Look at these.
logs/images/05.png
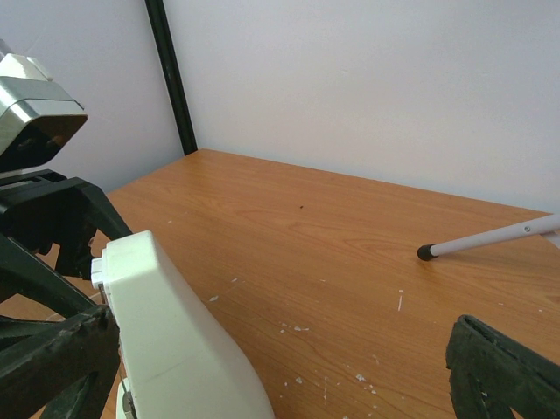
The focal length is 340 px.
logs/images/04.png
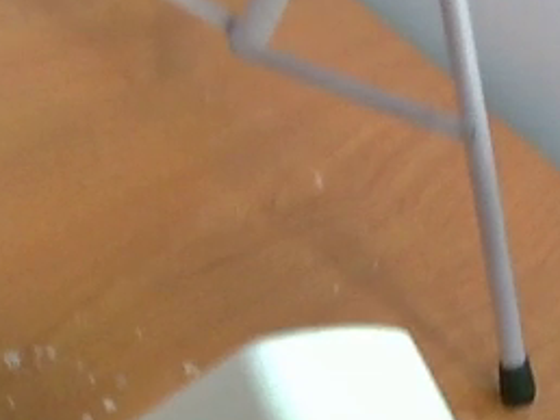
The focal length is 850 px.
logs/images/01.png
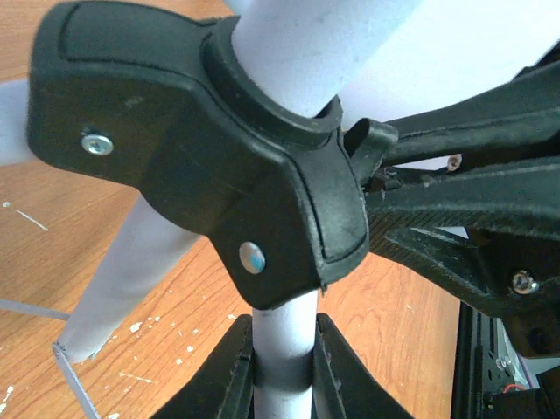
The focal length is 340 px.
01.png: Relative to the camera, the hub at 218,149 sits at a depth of 5 cm.
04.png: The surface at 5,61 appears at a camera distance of 48 cm.
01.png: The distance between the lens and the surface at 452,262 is 10 cm.
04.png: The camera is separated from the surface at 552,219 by 64 cm.
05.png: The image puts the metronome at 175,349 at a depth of 17 cm.
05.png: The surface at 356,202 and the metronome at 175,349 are 46 cm apart.
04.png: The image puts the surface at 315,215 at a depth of 51 cm.
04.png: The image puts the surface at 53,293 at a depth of 38 cm.
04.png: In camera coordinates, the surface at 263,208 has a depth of 49 cm.
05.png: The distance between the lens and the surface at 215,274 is 46 cm.
